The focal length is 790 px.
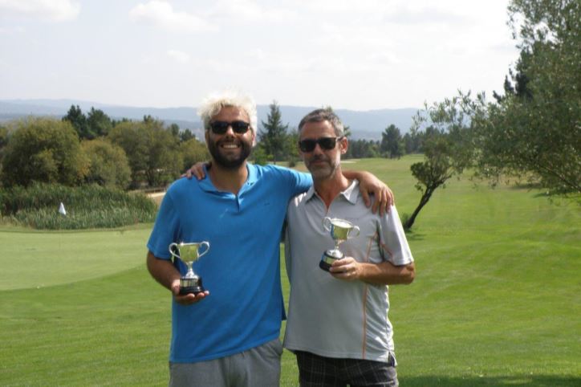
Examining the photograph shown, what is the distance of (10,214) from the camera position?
40906 millimetres

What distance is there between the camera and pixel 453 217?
39.5 metres

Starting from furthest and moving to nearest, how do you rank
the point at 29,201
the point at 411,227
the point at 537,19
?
1. the point at 29,201
2. the point at 411,227
3. the point at 537,19

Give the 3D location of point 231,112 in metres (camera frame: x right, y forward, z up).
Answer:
(-0.34, 4.57, 0.47)

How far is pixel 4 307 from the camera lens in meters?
16.0

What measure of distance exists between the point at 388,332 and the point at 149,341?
827 centimetres

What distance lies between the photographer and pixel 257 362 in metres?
4.41

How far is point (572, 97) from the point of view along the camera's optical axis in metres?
9.12

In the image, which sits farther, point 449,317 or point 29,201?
point 29,201

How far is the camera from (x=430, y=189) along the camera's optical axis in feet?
105

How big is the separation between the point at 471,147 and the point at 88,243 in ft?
62.0

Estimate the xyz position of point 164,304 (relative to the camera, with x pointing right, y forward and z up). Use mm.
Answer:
(-2678, 16797, -2355)

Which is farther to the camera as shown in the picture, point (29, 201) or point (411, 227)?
point (29, 201)

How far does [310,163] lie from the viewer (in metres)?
4.49

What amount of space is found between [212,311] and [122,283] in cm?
1505

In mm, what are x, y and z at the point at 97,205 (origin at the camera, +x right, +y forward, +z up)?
(-9869, 40531, -636)

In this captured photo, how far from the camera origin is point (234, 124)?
14.9 ft

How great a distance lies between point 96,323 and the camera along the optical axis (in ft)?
47.3

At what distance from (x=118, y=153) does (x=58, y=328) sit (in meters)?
51.8

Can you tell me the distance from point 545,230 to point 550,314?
1624 centimetres

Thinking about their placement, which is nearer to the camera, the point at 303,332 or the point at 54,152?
the point at 303,332

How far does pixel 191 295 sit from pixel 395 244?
3.77 feet

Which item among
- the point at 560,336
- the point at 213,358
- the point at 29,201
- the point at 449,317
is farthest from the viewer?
the point at 29,201
